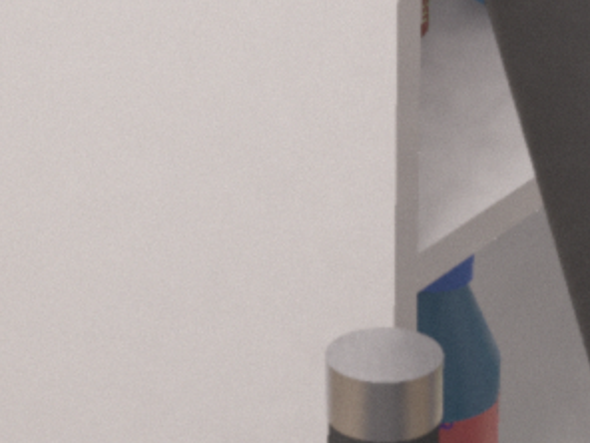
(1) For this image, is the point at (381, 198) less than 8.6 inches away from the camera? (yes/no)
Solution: No
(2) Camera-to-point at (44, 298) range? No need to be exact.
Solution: The range from the camera to the point at (44, 298) is 25 inches.
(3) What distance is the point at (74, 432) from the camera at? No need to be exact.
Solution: The camera depth at the point at (74, 432) is 26 inches.
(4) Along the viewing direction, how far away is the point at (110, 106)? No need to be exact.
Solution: The camera depth at the point at (110, 106) is 23 inches.
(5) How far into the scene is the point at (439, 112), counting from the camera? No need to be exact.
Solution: Looking through the camera, the point at (439, 112) is about 26 inches away.
